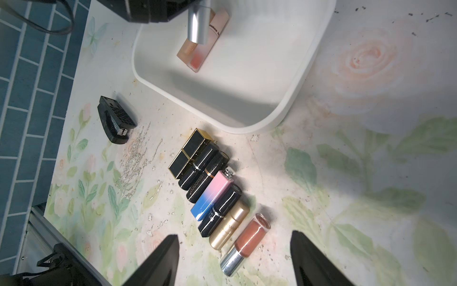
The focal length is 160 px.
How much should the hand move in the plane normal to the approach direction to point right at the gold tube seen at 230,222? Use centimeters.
0.1 to the left / 7.8 down

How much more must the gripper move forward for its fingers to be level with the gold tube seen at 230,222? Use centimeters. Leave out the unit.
7.7

